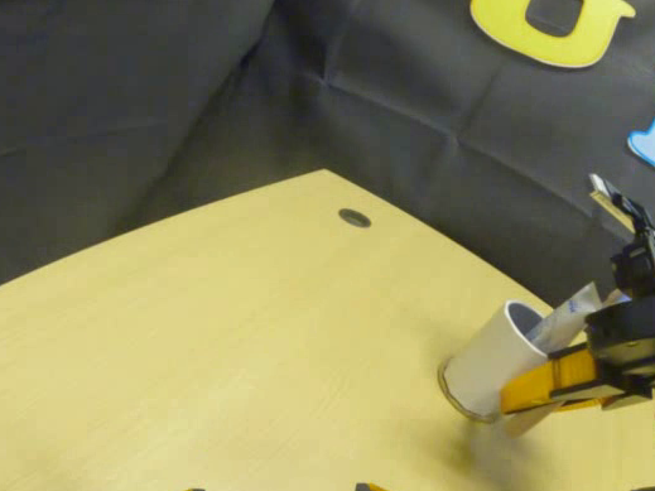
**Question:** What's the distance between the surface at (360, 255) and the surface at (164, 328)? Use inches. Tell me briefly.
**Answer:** approx 13.0 in

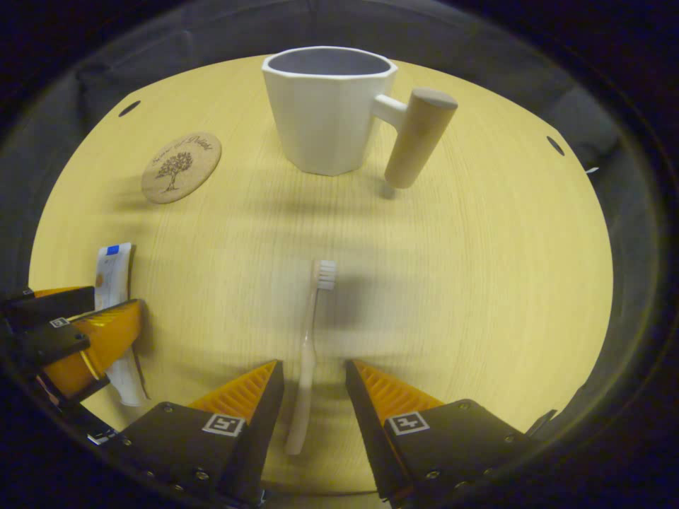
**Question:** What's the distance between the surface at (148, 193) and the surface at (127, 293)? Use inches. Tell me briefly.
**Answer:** approx 4.0 in

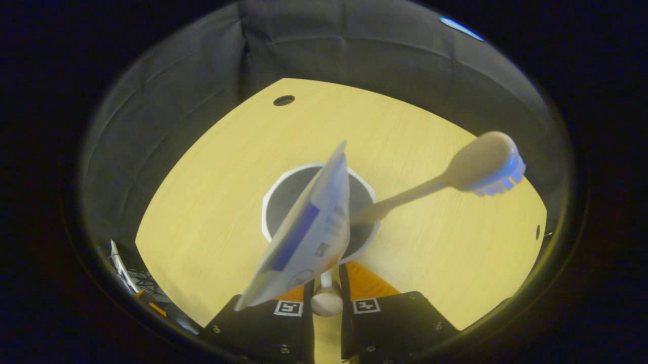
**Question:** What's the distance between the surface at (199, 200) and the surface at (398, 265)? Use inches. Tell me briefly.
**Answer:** approx 11.4 in

